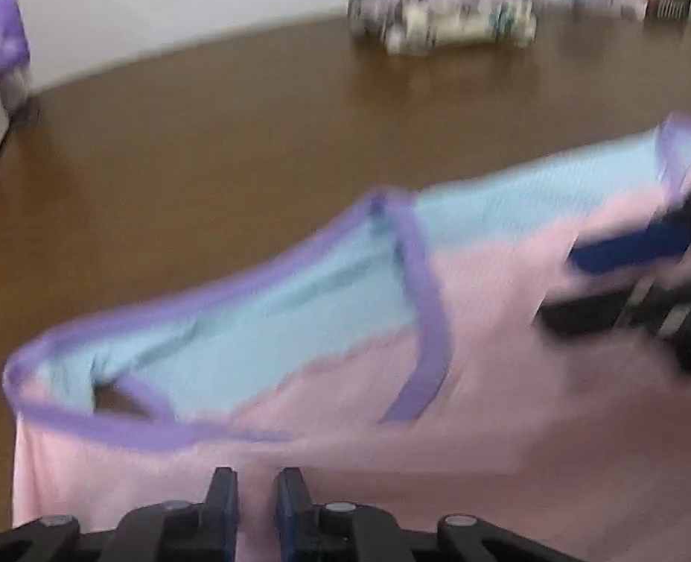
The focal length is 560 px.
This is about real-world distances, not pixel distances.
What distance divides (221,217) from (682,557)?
27.3 cm

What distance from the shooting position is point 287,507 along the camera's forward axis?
11.0 centimetres

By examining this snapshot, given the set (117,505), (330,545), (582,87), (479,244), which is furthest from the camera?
(582,87)

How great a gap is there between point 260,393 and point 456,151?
0.715 ft

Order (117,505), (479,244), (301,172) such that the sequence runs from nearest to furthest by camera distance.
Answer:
(117,505)
(479,244)
(301,172)

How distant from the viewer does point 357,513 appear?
3.87 inches

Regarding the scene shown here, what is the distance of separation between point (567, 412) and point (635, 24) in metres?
0.71

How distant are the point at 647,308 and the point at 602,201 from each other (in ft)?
0.44

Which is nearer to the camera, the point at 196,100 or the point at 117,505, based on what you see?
the point at 117,505

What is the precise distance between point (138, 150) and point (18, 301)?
6.52 inches

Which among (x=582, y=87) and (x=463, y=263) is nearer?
(x=463, y=263)

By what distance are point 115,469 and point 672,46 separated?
76.5cm

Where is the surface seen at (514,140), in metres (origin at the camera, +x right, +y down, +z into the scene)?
(0.117, -0.096, 0.357)

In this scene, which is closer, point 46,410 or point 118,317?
point 46,410

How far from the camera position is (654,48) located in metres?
0.57

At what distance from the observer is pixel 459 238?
25.7cm

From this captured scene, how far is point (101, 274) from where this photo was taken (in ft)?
0.89

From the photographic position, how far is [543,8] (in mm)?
681

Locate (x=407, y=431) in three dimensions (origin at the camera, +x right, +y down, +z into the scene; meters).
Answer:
(0.022, 0.050, 0.180)

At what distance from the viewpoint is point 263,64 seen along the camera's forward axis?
19.96 inches

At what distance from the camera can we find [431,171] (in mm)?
328

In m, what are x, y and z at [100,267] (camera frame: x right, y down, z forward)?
(-0.130, -0.009, 0.276)

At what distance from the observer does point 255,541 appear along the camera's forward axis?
0.15 meters
